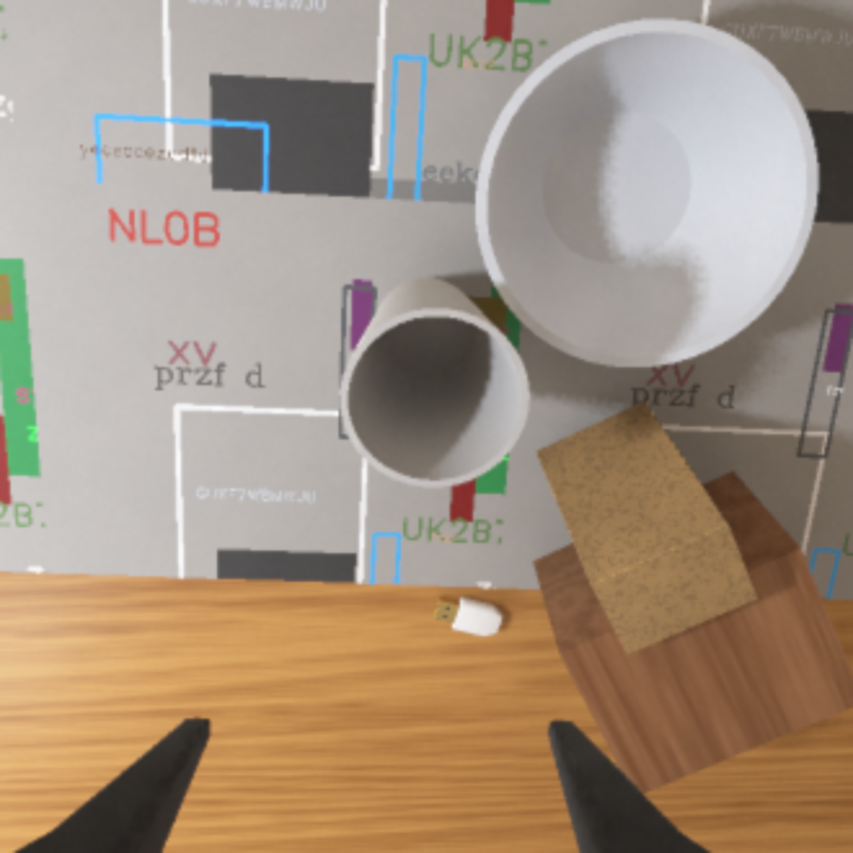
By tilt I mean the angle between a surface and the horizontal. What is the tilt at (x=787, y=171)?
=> Around 68 deg.
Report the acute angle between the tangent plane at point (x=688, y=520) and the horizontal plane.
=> Around 78 deg.
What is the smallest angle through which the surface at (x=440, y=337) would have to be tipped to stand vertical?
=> Around 90 deg.
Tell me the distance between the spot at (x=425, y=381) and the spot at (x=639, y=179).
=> Around 0.141m.
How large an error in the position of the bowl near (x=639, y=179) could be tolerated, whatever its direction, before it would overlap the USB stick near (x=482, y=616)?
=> Around 0.167m.
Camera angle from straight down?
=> Around 21 deg.
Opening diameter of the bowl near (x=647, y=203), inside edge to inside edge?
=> Around 0.136m.
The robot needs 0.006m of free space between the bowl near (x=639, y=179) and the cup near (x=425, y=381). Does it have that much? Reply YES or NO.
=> YES.
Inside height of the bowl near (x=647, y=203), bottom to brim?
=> Around 0.053m.
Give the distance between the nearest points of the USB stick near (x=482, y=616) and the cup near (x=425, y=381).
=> Around 0.126m.
